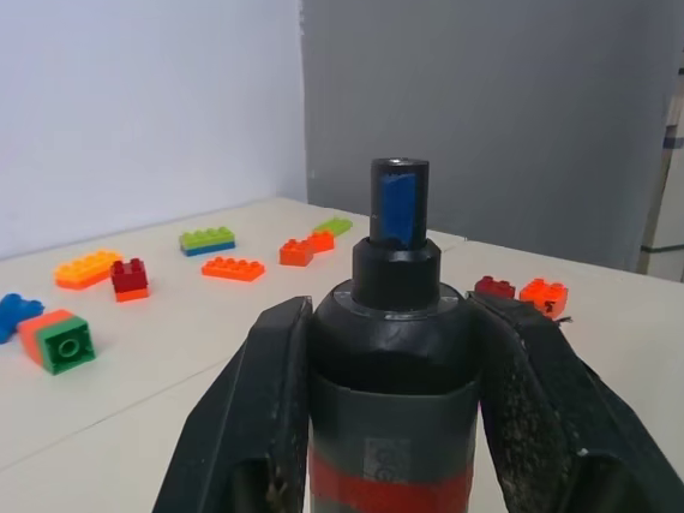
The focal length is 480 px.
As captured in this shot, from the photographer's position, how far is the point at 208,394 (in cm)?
6.9

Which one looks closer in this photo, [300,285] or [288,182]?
[300,285]

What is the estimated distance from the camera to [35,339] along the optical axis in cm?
34.1

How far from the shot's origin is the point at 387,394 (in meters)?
0.08

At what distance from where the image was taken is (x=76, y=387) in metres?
0.32

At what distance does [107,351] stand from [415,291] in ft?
1.15

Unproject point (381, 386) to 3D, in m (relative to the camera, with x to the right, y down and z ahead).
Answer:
(0.006, 0.022, 0.080)

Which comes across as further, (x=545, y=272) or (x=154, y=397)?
(x=545, y=272)

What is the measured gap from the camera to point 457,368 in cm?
8.1

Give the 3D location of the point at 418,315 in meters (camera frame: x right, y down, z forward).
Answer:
(0.013, 0.010, 0.083)

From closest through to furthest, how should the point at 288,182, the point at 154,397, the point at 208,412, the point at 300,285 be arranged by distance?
the point at 208,412
the point at 154,397
the point at 300,285
the point at 288,182

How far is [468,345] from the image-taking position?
0.08 m

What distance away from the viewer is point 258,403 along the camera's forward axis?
0.07m

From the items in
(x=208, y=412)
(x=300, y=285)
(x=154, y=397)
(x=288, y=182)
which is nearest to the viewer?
(x=208, y=412)

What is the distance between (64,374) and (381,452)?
0.34 meters

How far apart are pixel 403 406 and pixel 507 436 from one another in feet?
0.06

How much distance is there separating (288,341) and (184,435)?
0.067 ft

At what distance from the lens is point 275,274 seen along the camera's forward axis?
511 millimetres

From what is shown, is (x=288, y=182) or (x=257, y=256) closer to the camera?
(x=257, y=256)

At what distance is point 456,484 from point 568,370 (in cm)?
3.6

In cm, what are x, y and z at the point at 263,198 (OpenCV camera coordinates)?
(-14.2, -10.3, 86.1)

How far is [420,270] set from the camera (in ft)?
0.27

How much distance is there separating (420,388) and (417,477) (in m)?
0.02
